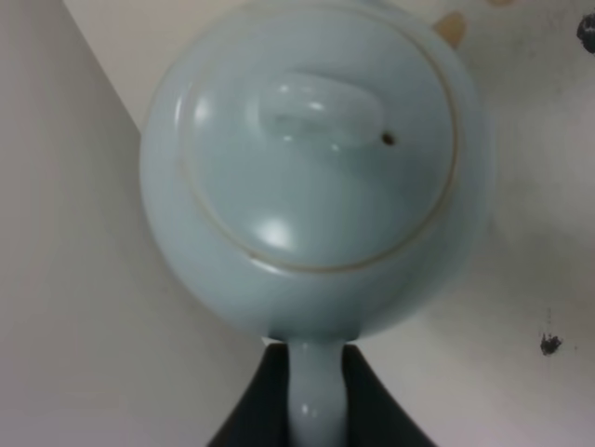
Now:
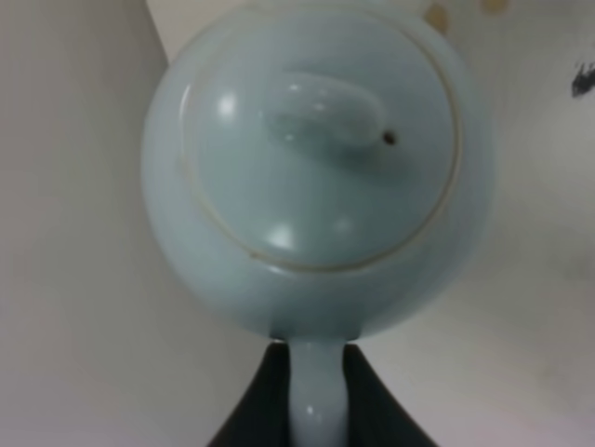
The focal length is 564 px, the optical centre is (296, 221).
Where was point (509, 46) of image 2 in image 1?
[488, 314]
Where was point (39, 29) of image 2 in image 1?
[138, 285]
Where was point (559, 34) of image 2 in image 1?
[521, 311]
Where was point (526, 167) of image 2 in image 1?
[528, 397]
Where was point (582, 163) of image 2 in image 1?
[568, 398]
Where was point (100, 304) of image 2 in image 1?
out of view
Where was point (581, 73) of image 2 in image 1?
[546, 338]
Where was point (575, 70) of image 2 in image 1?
[541, 335]
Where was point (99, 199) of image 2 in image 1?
[202, 407]
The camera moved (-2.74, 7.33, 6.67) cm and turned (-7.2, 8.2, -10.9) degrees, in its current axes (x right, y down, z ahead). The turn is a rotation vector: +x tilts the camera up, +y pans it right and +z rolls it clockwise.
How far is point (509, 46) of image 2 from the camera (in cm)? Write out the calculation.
In image 1: (488, 314)
Lens distortion: small
Without the rotation = (488, 314) rotated by (7.2, -8.2, 10.9) degrees = (386, 266)
Disparity in y = 266 − 46 = 220 px
Pixels from centre = 266 − 221 = 45 px
Depth = (focal length × move down − pixels from centre × move ahead) ÷ disparity = (564 × 7.33 − 45 × 6.67) ÷ 220 = (4134.12 − 300.15) ÷ 220 = 3833.97 ÷ 220 = 17.4 cm
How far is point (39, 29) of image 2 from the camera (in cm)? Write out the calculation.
In image 1: (138, 285)
Lens distortion: small
Without the rotation = (138, 285) rotated by (7.2, -8.2, 10.9) degrees = (45, 175)
Disparity in y = 175 − 29 = 146 px
Pixels from centre = 175 − 221 = -46 px
Depth = (focal length × move down − pixels from centre × move ahead) ÷ disparity = (564 × 7.33 − (-46) × 6.67) ÷ 146 = (4134.12 − (-306.82)) ÷ 146 = 4440.94 ÷ 146 = 30.4 cm
